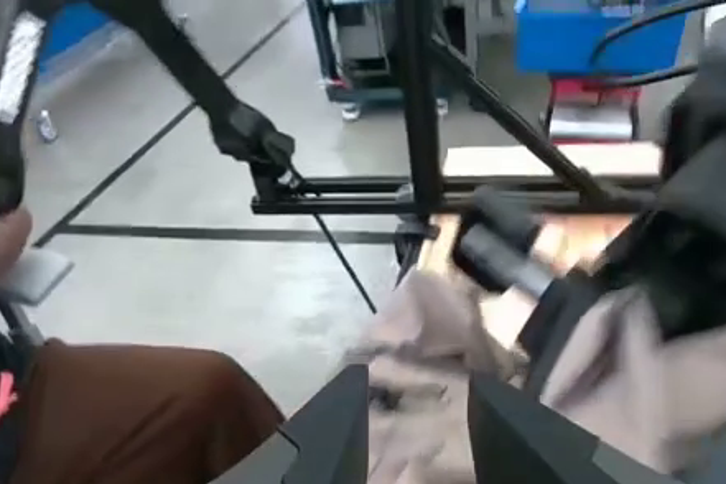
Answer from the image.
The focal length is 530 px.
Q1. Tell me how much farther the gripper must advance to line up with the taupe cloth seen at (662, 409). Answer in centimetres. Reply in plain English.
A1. Around 7.5 cm forward.

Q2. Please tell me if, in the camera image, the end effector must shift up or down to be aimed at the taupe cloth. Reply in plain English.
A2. Down, in its own frame.

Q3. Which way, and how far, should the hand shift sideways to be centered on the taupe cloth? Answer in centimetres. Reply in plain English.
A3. 9.8 cm right to line up with the taupe cloth.

